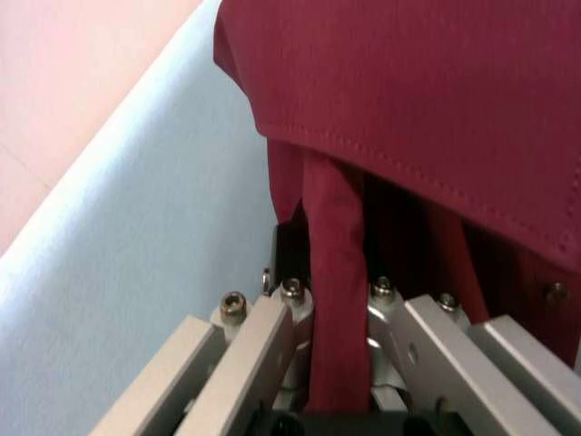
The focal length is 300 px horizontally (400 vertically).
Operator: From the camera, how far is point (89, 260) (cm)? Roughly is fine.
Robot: It's 41 cm away.
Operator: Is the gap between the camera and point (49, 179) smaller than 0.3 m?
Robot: no
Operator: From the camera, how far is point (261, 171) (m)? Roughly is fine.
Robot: I'd estimate 0.68 m.
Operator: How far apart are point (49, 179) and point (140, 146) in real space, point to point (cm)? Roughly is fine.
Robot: Just about 14 cm.
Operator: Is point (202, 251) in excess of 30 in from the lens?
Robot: no
